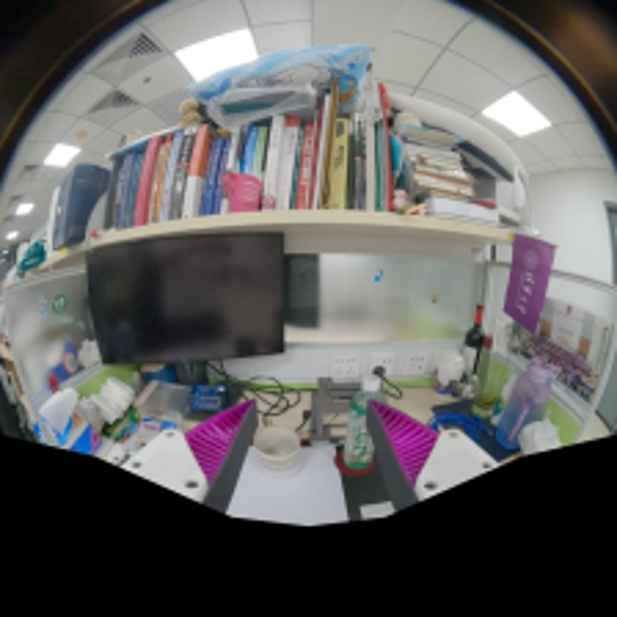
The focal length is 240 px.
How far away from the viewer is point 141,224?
45.4 centimetres

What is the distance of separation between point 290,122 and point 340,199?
20.9 centimetres

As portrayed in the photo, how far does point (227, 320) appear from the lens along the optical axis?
0.58m

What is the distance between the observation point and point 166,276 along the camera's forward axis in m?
0.51

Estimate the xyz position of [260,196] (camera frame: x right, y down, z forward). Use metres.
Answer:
(-0.092, -0.208, 0.414)

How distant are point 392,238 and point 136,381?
88.0 centimetres

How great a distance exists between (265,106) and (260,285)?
41.5 centimetres

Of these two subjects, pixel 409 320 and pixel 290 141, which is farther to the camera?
pixel 409 320

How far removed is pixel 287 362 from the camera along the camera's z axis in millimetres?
700

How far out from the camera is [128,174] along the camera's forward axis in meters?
0.43

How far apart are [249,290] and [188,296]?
154 mm

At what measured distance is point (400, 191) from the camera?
0.40 metres

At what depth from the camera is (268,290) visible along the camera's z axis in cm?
59.3

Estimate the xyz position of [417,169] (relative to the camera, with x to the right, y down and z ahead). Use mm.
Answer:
(216, -276, 387)

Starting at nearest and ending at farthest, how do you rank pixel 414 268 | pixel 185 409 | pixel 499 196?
pixel 499 196 < pixel 185 409 < pixel 414 268

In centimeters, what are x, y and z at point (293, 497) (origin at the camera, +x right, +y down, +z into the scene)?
(-2.9, 34.3, 33.3)

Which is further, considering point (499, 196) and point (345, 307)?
point (345, 307)

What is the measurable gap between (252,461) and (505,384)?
2.092 feet

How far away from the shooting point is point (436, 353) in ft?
2.22

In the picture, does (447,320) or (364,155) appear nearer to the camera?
(364,155)

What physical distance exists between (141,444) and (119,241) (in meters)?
0.49

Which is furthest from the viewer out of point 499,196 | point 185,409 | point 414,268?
point 414,268

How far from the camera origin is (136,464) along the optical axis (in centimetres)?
6.0
